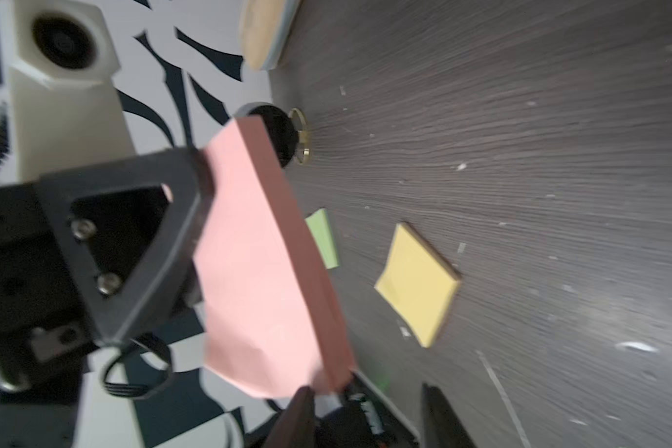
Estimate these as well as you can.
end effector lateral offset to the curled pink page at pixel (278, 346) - Left by 2.9 cm.
